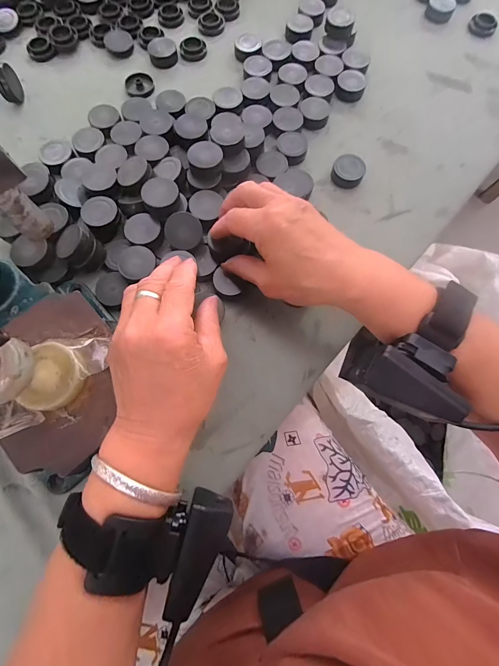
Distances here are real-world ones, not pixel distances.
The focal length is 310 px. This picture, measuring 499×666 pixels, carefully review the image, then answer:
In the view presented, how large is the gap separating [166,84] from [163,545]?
454 millimetres

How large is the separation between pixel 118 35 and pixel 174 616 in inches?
22.47

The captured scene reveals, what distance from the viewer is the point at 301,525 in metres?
0.298

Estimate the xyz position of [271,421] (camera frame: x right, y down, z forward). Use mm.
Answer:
(18, 74, 258)

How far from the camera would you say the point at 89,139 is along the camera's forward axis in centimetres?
32.6

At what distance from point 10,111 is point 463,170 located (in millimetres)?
508

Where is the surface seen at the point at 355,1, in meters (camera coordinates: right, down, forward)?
(0.141, -0.443, 0.411)

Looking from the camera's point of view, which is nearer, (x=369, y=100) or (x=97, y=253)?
(x=97, y=253)

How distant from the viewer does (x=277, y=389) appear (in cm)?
26.4

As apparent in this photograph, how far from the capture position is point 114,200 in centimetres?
29.2

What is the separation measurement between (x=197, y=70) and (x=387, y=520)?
21.51 inches

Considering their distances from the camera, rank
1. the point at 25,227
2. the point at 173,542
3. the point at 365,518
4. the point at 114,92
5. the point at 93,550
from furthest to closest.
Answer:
1. the point at 114,92
2. the point at 365,518
3. the point at 173,542
4. the point at 93,550
5. the point at 25,227

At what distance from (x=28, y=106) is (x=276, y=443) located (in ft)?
1.526

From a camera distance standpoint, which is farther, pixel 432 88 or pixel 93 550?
pixel 432 88

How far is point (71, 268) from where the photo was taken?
0.283 m

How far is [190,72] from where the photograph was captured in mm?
367

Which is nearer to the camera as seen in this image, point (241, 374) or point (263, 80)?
point (241, 374)

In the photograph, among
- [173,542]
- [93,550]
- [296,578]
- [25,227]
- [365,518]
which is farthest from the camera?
[365,518]

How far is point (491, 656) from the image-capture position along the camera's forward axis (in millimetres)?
148

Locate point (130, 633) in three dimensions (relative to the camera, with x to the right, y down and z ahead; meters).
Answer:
(-0.066, 0.165, 0.170)

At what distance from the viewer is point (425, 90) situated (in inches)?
14.31

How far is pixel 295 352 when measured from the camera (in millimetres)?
276

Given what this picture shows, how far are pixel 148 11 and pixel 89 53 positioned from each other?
0.096m
